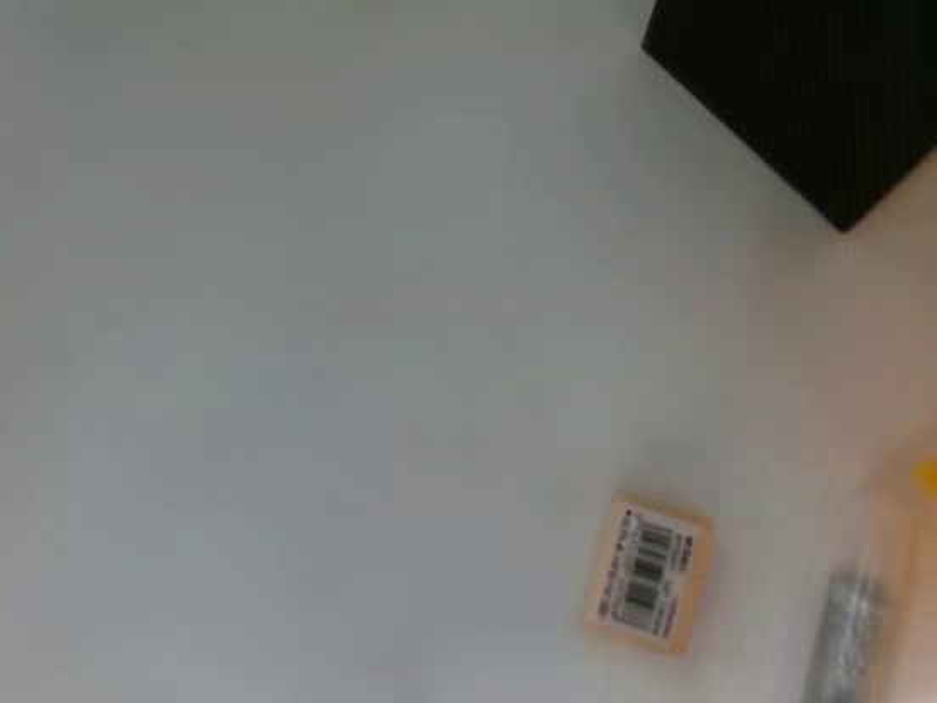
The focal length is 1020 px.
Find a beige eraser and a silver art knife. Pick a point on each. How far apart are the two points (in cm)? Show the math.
Beige eraser: at (644, 576), depth ≈ 23.0 cm
Silver art knife: at (836, 685), depth ≈ 22.7 cm
Difference across the image ≈ 4.7 cm
Depth difference = 23.0 - 22.7 = 0.3 cm
Distance = √(difference across the image² + depth difference²) = √(4.7² + 0.3²) = 4.7 cm
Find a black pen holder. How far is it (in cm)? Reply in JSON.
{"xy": [802, 73], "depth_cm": 22.3}
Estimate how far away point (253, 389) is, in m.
0.253
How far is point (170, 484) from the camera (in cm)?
24.9
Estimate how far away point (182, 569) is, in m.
0.244
